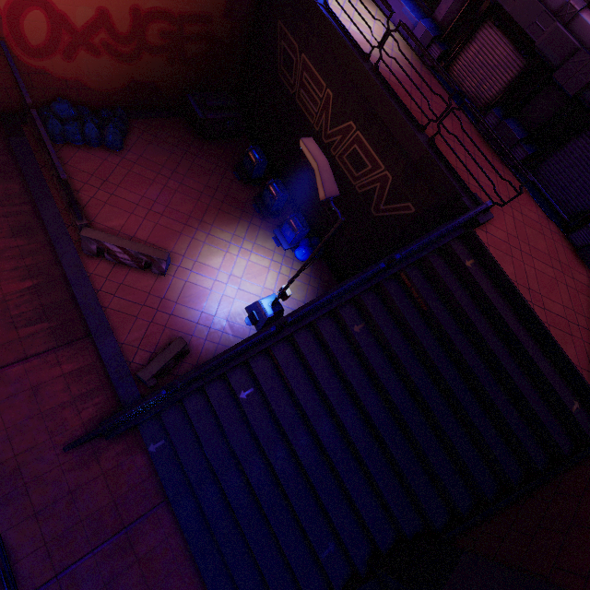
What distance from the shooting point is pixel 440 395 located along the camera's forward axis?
7699 millimetres

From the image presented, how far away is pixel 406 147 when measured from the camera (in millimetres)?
8703

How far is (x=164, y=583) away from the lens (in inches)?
281

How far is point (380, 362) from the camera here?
7.86 m

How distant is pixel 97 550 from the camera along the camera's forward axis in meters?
6.94

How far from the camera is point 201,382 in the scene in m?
7.88

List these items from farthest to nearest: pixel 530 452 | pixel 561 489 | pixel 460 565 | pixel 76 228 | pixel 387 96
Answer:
pixel 76 228, pixel 387 96, pixel 530 452, pixel 561 489, pixel 460 565

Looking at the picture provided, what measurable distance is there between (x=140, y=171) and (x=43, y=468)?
990 centimetres

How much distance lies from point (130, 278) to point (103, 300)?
104 cm

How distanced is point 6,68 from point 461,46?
50.3ft

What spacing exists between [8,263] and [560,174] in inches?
694

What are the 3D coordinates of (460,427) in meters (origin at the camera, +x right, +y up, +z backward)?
(4.23, -3.38, -7.54)

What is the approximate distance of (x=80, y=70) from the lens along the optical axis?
10.3m

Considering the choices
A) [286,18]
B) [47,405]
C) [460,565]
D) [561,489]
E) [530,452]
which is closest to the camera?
[460,565]

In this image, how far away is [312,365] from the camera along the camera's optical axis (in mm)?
7895

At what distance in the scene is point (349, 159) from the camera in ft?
34.4

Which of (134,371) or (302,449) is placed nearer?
(302,449)

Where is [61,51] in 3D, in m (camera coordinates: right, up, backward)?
(-7.57, 7.90, -9.55)

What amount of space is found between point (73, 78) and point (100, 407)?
11179 mm

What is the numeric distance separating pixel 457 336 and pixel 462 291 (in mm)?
1238

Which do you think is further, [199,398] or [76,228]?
[76,228]

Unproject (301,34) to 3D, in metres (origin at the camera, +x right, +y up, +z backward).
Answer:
(0.24, 9.01, -10.21)

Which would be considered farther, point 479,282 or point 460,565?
point 479,282
